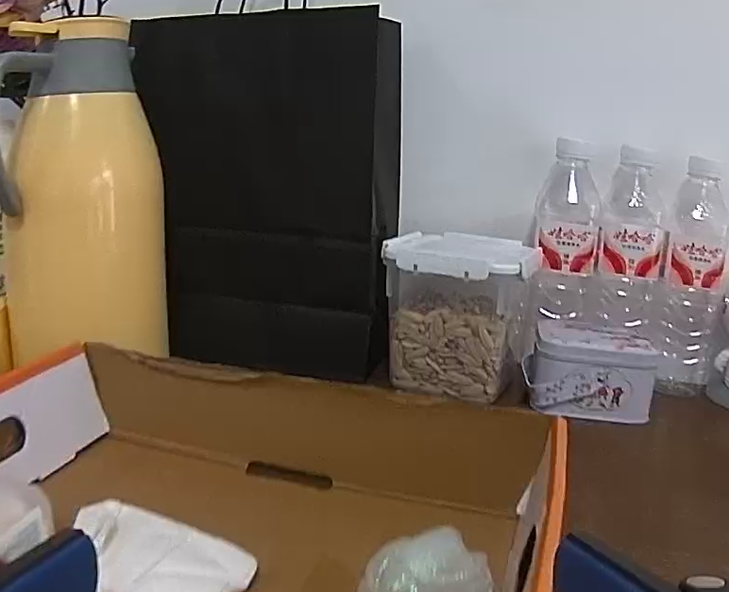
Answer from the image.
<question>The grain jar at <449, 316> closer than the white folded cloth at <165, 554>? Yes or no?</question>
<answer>No</answer>
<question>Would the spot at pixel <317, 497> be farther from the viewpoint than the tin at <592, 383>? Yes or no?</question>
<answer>No</answer>
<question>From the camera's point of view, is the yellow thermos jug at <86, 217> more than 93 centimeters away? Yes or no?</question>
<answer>No</answer>
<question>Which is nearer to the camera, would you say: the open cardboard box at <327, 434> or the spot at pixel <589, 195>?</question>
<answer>The nearer to the camera, of the open cardboard box at <327, 434> and the spot at pixel <589, 195>, is the open cardboard box at <327, 434>.</answer>
